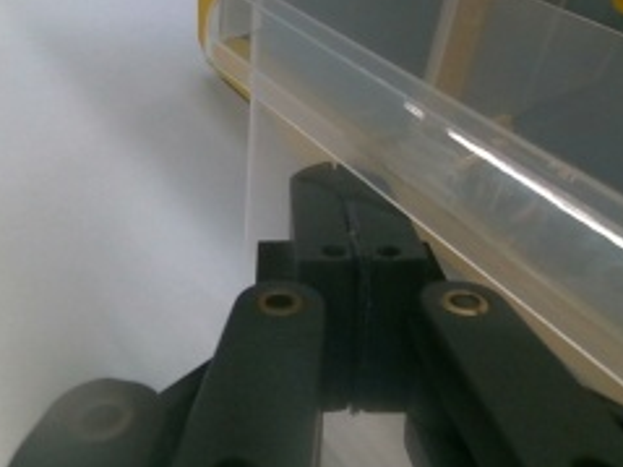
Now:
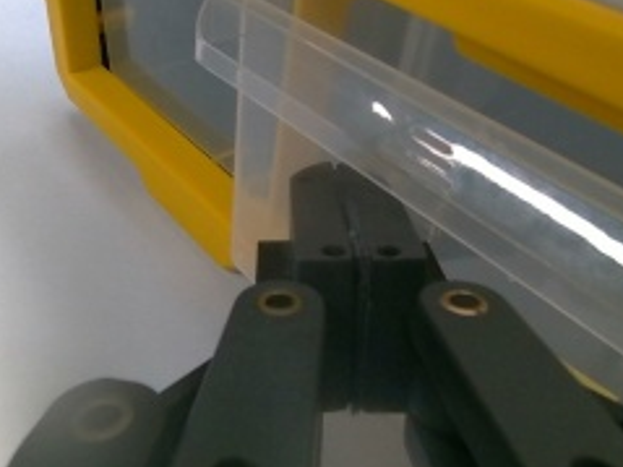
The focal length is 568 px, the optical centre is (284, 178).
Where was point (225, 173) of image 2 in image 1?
hidden
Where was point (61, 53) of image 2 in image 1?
[207, 23]
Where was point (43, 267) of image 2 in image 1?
[201, 201]
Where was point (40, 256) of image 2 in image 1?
[198, 192]
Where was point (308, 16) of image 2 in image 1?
out of view
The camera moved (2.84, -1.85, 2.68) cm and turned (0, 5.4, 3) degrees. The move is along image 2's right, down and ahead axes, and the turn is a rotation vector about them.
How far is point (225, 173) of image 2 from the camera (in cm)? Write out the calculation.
In image 1: hidden, so can't triangulate
Depth ~ 19.6 cm
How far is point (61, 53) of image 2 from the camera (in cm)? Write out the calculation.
In image 1: (207, 23)
Lens distortion: small
With the camera's turn undone = (207, 23) rotated by (0, -5.4, -3) degrees = (143, 26)
Disparity in x = 143 - 61 = 82 px
Pixels from centre = 143 - 284 = -141 px
Depth = (focal length * move right - pixels from centre * move ahead) / disparity = (568 * 2.84 - (-141) * 2.68) / 82 = (1613.12 - (-377.88)) / 82 = 1991 / 82 = 24.3 cm
